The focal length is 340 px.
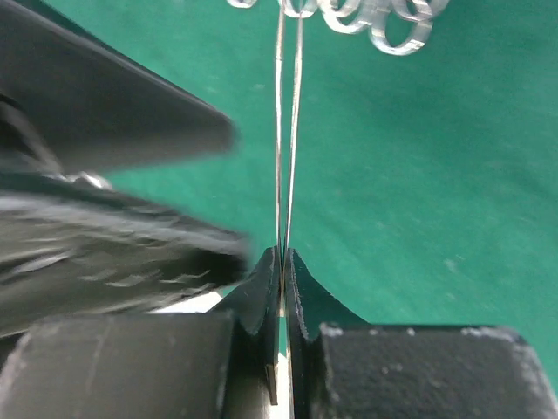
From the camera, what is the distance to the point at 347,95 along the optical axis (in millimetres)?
201

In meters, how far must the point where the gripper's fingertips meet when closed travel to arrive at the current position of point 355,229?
0.105

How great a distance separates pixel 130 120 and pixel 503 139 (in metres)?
0.169

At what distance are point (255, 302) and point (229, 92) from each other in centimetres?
19.7

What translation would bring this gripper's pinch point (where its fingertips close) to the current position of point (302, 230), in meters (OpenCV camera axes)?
(0.015, -0.006, 0.118)

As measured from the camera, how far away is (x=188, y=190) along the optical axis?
0.324 m

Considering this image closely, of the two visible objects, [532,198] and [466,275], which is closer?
[532,198]

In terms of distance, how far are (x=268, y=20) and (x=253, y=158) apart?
0.310 feet

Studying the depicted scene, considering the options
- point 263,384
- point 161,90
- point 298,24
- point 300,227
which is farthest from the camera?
point 300,227

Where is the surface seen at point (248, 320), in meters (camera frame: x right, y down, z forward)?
(-0.008, 0.023, 0.074)

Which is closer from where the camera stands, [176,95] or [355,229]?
[176,95]

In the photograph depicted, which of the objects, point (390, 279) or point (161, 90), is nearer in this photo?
point (161, 90)

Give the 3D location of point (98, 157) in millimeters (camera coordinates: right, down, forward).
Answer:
(-60, -18, 109)

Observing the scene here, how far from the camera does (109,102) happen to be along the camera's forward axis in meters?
0.099

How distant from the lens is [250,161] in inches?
10.45

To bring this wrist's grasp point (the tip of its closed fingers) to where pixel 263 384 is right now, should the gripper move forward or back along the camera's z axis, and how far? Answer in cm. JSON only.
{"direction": "back", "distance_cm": 8.8}

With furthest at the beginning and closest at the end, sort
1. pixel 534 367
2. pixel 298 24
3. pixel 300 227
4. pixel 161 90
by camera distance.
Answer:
pixel 300 227
pixel 298 24
pixel 161 90
pixel 534 367

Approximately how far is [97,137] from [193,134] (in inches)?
1.13

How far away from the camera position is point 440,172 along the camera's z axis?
19.2cm

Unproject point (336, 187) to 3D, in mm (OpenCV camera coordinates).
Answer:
(34, -19, 234)

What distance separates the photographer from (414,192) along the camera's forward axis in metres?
0.206

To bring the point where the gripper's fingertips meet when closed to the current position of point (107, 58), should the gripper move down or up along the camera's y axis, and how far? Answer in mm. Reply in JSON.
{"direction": "up", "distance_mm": 61}

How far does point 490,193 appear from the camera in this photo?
0.183 m

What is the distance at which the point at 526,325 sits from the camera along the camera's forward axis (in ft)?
0.672

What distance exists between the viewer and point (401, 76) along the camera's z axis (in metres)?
0.181

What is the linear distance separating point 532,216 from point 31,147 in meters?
0.219

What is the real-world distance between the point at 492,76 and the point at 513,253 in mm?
97
